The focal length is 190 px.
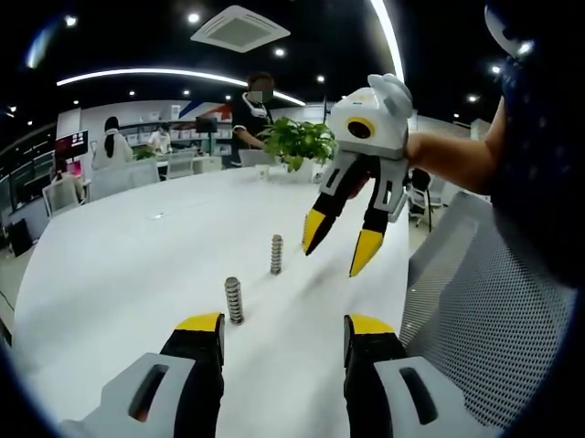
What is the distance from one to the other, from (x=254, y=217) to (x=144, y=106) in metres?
4.767

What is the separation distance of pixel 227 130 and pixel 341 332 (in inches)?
206.90

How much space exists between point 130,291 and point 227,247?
0.614 ft

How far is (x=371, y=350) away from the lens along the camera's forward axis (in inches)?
2.36

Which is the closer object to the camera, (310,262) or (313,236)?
(313,236)

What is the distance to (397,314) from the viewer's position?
199 mm

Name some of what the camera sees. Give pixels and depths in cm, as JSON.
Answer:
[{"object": "potted plant", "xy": [297, 140], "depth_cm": 77.6}]

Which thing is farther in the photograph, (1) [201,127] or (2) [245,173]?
(1) [201,127]

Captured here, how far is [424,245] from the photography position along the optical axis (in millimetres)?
305

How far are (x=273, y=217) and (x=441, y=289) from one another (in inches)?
15.45

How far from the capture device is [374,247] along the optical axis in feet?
0.550

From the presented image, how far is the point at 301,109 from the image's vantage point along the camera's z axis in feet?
16.058

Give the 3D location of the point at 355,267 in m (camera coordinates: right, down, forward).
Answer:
(0.062, 0.039, 0.174)

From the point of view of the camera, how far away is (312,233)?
0.674 feet

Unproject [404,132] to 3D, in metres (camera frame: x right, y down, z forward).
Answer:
(0.111, -0.091, 0.147)

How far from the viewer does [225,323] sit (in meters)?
0.182

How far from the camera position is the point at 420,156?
0.663 feet

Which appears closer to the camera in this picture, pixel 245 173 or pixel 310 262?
pixel 310 262
